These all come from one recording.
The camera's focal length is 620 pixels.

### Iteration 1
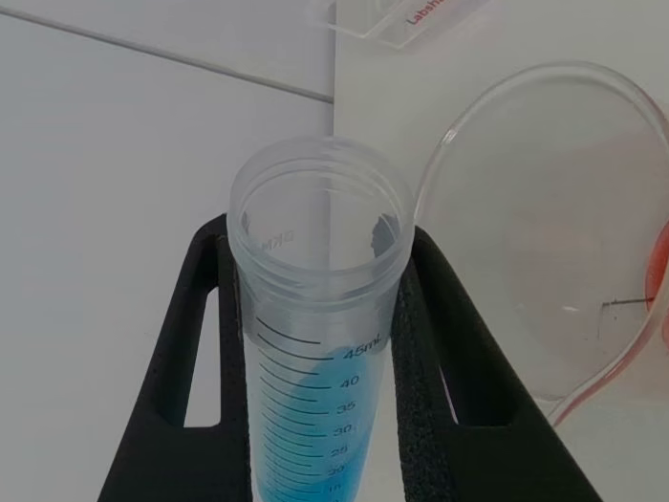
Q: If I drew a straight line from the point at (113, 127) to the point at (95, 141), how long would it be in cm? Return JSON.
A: {"estimate_cm": 1.5}
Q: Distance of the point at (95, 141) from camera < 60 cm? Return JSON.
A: {"estimate": true}
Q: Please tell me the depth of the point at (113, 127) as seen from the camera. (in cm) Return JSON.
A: {"estimate_cm": 36.8}

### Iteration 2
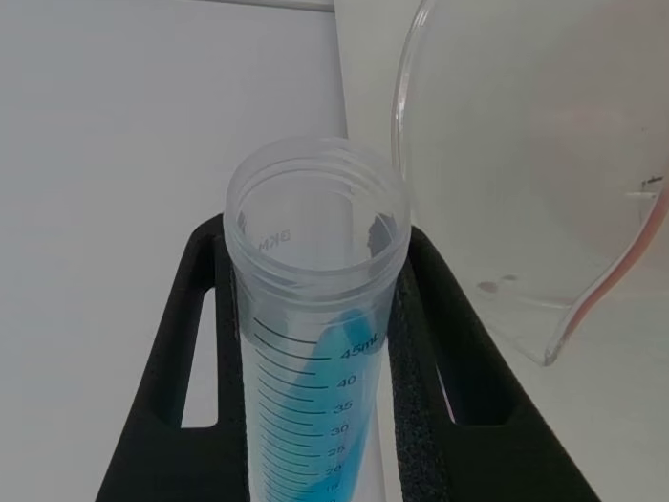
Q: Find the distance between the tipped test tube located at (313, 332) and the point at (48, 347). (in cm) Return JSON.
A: {"estimate_cm": 25.8}
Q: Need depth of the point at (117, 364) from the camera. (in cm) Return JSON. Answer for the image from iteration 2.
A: {"estimate_cm": 33.0}

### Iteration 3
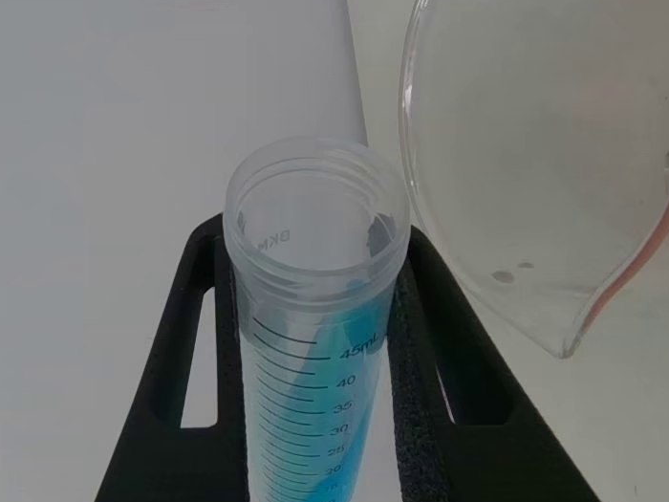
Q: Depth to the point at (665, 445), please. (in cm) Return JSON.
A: {"estimate_cm": 23.9}
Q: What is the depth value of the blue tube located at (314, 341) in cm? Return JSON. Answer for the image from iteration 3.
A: {"estimate_cm": 11.2}
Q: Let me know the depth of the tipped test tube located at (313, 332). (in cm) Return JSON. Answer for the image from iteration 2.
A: {"estimate_cm": 11.1}
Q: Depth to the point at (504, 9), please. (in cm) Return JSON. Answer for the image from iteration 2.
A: {"estimate_cm": 30.4}
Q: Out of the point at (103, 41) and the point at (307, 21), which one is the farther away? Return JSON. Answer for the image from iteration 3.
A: {"estimate": "point at (307, 21)"}
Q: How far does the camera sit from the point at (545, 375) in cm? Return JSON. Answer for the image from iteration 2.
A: {"estimate_cm": 28.8}
